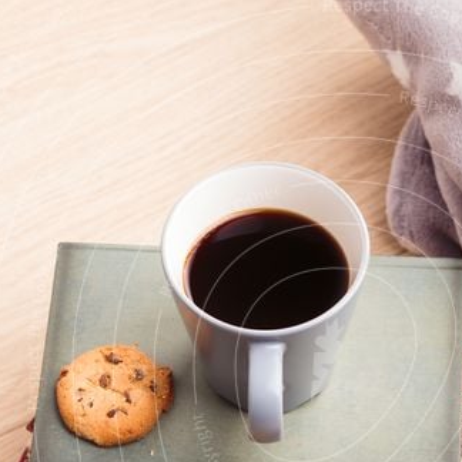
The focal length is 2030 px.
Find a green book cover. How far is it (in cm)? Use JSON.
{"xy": [320, 439], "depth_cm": 87.9}
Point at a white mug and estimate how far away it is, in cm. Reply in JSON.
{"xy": [247, 348], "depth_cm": 82.0}
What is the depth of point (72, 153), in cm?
98.1
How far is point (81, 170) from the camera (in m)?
0.977
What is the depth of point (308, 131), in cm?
98.9
